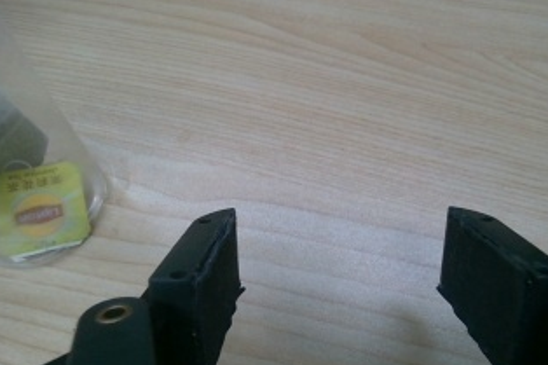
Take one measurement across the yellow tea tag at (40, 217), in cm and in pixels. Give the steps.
Actual size ≈ 3.0 cm
Opposite edges: (31, 167), (46, 250)
Size in pixels = √((46 - 31)² + (250 - 167)²) = 84 px
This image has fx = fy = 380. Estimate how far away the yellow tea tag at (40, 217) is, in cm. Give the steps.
Depth = focal length × actual size / size in pixels = 380 × 3.0 / 84 = 13.6 cm
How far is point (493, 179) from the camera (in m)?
0.14
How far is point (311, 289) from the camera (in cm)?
12.5
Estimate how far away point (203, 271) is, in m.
0.07
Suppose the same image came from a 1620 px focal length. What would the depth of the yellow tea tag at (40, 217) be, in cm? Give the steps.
Depth = focal length × actual size / size in pixels = 1620 × 3.0 / 84 = 57.9 cm
